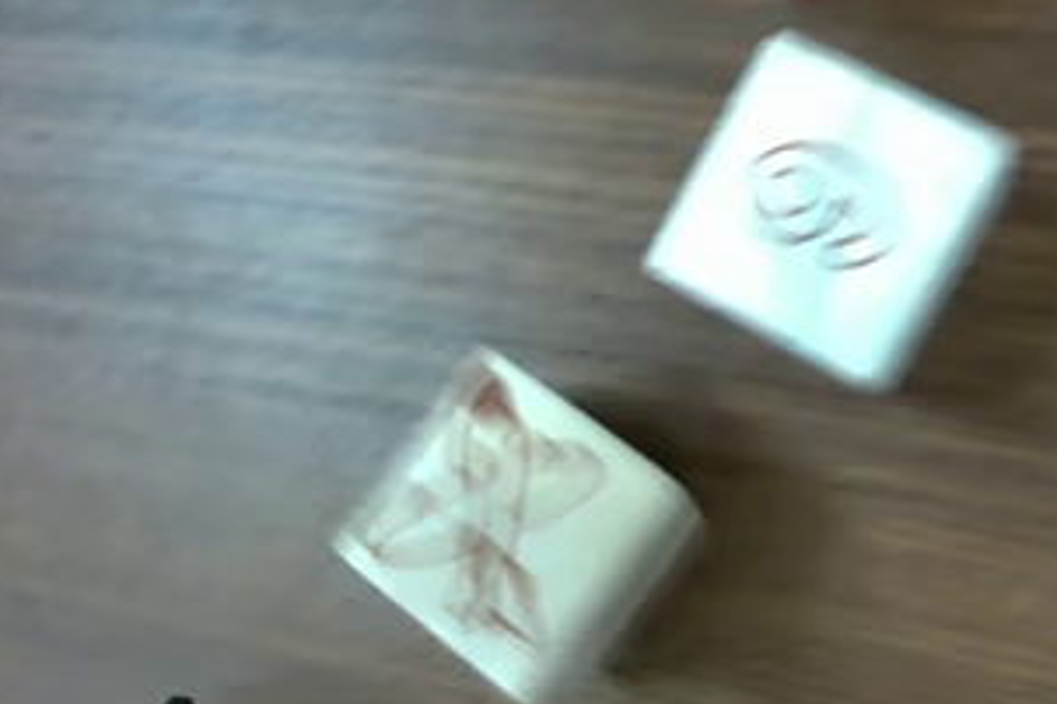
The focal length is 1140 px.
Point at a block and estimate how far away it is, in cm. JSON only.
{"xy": [831, 218], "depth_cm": 12.4}
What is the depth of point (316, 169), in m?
0.17
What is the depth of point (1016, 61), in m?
0.15
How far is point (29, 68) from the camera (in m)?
0.19
